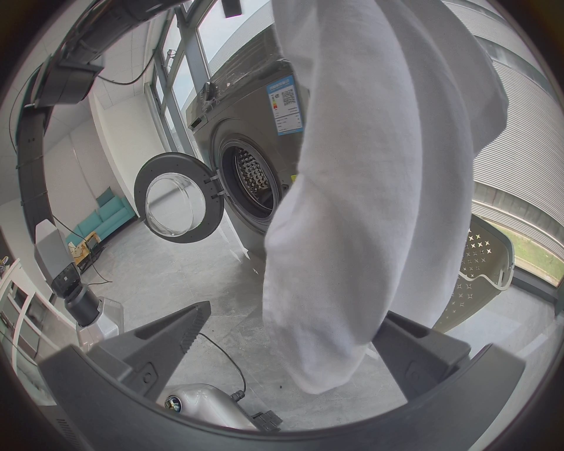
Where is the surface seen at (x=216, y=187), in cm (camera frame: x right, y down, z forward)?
(-29.5, -17.4, 64.6)

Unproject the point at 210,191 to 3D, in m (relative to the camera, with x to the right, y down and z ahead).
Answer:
(-0.323, -0.157, 0.643)

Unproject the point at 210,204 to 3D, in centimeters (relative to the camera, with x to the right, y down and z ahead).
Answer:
(-33.3, -10.3, 66.9)

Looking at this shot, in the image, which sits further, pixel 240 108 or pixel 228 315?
pixel 228 315

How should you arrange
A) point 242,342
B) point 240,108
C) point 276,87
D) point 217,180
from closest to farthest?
point 276,87 < point 240,108 < point 242,342 < point 217,180

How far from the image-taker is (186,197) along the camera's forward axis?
620 millimetres

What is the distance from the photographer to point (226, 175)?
1.997 feet

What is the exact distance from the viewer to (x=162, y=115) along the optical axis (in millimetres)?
2509

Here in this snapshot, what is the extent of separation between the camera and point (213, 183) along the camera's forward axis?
2.076 feet

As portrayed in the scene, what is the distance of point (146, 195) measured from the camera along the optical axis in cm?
55.2

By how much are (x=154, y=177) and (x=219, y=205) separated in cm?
32.8

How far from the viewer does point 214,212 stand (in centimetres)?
69.6

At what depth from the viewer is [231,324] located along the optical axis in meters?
0.531

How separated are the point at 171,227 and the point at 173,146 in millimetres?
3666

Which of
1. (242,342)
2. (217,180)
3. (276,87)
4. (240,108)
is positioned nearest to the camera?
(276,87)

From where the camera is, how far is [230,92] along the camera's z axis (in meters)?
0.298

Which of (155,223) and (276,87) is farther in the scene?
(155,223)

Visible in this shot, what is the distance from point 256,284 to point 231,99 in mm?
701

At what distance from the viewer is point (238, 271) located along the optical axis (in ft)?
2.520

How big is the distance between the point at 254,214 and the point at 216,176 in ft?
0.810

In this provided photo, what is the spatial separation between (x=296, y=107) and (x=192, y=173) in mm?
530

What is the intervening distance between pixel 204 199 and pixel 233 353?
0.644m

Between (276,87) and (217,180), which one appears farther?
(217,180)
